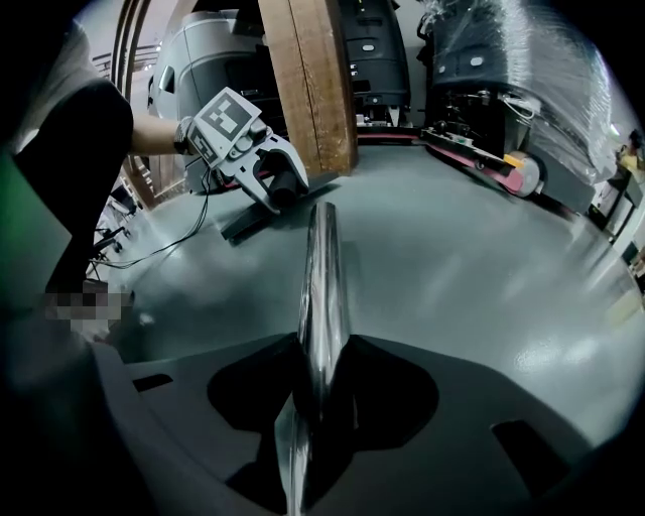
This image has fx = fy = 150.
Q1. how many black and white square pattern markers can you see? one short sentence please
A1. there is one black and white square marker.

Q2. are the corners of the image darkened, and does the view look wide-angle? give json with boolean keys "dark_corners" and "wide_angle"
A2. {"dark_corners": true, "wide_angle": true}

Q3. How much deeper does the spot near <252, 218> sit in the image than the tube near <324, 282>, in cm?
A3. 13.6

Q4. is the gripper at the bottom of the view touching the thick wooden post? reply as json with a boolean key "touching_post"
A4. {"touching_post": false}

